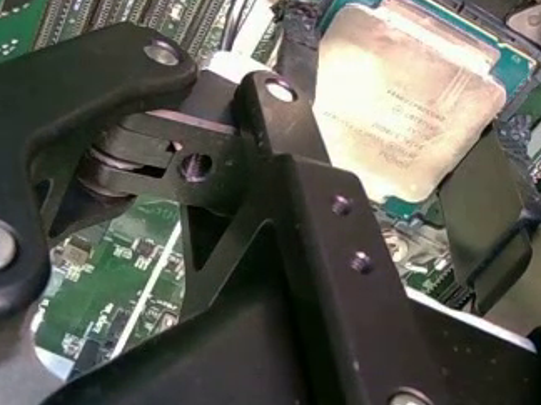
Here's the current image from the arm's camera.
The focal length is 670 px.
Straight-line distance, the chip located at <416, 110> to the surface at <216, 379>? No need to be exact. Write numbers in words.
nine centimetres
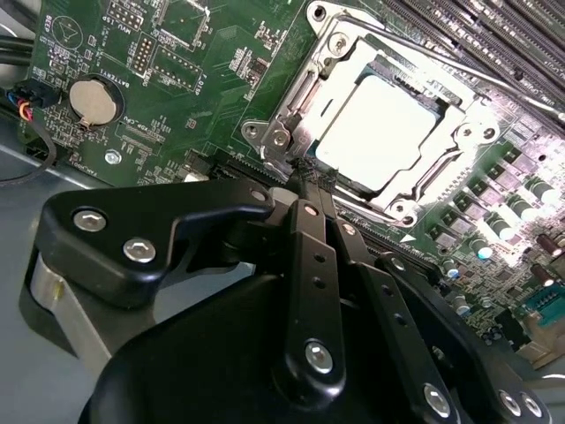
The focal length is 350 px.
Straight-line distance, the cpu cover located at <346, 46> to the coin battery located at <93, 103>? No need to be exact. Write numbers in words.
eleven centimetres
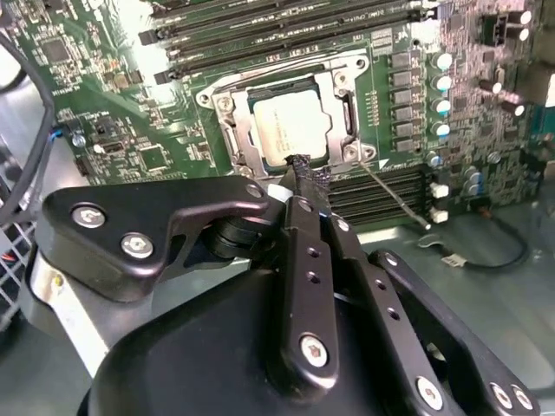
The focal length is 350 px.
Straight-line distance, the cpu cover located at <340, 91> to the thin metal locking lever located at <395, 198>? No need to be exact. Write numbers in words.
eight centimetres
